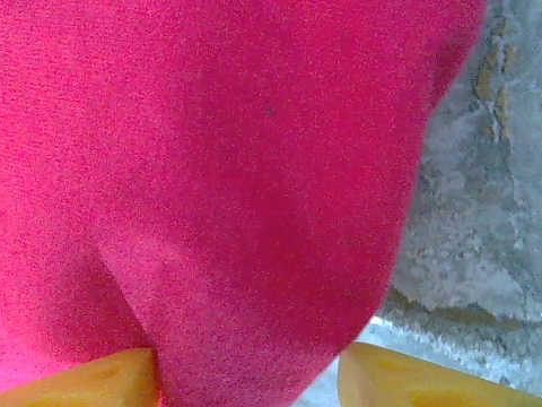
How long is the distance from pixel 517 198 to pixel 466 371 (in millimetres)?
42

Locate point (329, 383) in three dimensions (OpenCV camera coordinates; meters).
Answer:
(0.015, 0.047, 0.117)

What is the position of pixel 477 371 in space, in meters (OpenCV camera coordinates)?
(0.047, 0.038, 0.102)

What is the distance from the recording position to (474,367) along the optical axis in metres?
0.102

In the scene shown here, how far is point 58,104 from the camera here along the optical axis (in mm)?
93

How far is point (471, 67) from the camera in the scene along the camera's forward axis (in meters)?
0.084

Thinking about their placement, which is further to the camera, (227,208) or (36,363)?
(36,363)

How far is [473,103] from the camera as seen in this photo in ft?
0.280

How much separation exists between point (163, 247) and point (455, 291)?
6.4 centimetres

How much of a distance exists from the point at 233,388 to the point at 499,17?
0.285ft

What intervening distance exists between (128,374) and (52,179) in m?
0.048

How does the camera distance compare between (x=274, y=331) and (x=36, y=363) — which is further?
(x=36, y=363)

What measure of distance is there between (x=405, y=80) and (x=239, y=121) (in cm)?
3.1

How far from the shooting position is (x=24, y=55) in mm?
92

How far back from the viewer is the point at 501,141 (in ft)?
0.282

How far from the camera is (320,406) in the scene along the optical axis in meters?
0.120

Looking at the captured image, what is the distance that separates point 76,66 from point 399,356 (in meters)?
0.087

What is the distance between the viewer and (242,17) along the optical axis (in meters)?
0.081

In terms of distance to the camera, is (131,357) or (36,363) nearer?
(131,357)

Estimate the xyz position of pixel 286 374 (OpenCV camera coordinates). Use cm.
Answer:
(0.3, 3.6, 9.3)

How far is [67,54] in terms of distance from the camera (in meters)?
0.089
